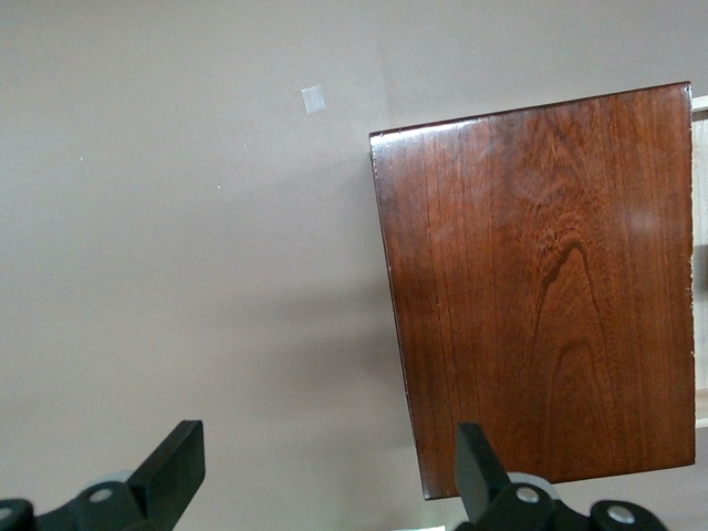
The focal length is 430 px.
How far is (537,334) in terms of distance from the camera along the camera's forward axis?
376mm

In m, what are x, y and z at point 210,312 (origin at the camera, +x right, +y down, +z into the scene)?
(-0.205, 0.059, 0.600)

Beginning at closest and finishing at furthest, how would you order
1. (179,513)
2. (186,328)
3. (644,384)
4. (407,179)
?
1. (179,513)
2. (407,179)
3. (644,384)
4. (186,328)

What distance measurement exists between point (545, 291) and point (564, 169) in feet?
0.337

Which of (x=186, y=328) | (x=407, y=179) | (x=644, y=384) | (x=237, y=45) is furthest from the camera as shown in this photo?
(x=186, y=328)

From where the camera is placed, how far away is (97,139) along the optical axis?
1.834 feet

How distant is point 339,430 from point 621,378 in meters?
0.386

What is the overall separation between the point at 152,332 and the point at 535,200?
0.528 metres

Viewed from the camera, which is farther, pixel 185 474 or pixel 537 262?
pixel 537 262

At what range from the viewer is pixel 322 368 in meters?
0.611

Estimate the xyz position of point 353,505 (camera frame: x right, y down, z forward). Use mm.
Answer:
(-6, 358, 651)

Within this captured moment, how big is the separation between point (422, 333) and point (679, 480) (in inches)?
21.75

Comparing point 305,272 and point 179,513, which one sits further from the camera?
point 305,272

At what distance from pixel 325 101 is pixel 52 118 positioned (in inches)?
14.13

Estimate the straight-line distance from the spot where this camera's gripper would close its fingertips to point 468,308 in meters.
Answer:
0.236

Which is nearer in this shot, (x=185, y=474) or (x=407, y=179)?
(x=185, y=474)

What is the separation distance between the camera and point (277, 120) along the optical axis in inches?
21.62

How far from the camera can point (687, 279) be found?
364 millimetres

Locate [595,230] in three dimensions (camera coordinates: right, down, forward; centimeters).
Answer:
(20.0, -3.3, 35.8)

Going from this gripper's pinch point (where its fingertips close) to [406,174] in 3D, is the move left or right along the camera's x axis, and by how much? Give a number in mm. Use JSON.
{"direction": "right", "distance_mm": 51}

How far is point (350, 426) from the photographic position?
0.626m

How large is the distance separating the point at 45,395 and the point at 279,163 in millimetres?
490

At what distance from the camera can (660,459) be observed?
398mm

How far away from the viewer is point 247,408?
0.625 m

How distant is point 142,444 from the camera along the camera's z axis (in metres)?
0.640

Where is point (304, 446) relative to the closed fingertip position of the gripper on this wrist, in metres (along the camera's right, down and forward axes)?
(-0.068, 0.199, 0.470)

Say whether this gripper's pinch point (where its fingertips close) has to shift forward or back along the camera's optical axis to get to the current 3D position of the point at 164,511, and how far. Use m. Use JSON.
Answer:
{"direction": "back", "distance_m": 0.042}
